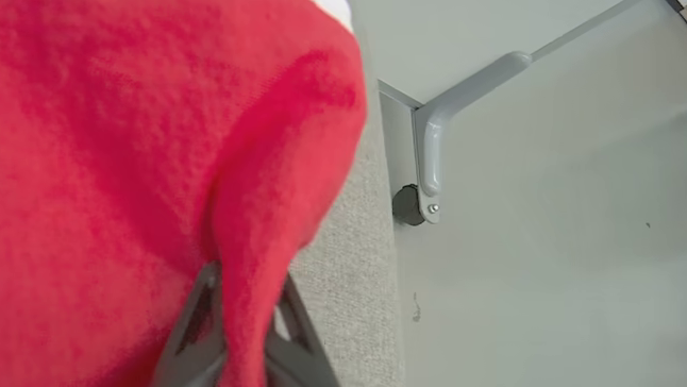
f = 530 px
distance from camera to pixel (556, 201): 1.40 m
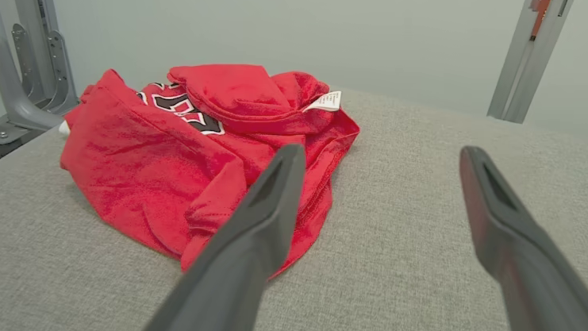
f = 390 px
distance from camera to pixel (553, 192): 0.32 m
